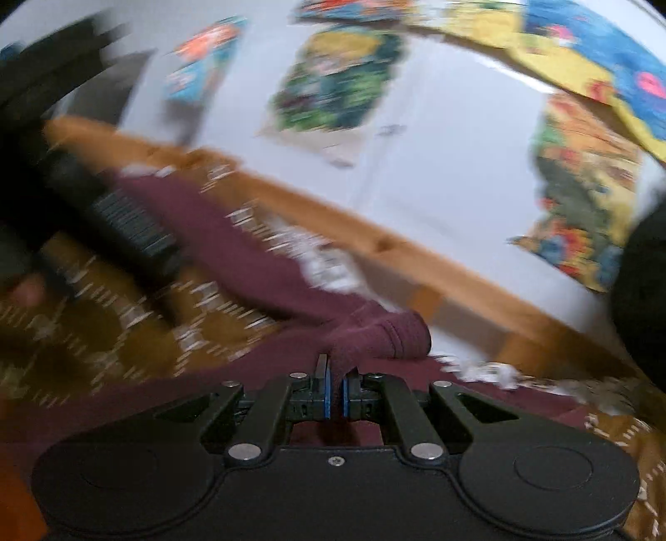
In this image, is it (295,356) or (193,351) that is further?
(295,356)

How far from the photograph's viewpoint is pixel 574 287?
495 millimetres

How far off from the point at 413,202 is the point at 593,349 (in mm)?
468

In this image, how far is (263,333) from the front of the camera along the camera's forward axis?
1.237 ft

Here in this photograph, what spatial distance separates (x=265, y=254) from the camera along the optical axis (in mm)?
448

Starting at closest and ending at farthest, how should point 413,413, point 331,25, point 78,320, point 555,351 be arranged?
point 413,413, point 78,320, point 555,351, point 331,25

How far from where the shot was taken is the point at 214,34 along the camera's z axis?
58.5cm

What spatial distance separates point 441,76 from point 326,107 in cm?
27.0

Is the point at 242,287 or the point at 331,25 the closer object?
the point at 242,287

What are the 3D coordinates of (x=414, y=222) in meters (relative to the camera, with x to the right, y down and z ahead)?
(0.153, -0.127, 0.593)

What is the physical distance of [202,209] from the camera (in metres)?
0.407

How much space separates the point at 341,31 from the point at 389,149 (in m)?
0.367

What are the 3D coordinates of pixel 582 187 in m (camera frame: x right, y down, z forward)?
(0.500, -0.203, 0.463)

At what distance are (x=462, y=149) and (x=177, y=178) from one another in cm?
52.4

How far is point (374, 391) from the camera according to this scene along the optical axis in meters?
0.099

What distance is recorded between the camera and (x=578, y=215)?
18.78 inches

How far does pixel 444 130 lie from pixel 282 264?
428 mm

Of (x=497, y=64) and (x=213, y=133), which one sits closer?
(x=497, y=64)

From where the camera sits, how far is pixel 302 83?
2.050ft

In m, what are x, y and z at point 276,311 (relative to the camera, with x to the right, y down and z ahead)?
(-0.080, 0.033, 0.404)

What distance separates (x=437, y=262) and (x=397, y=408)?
479 millimetres

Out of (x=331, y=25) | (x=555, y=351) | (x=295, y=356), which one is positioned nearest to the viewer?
(x=295, y=356)

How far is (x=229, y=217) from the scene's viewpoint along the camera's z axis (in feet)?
1.426
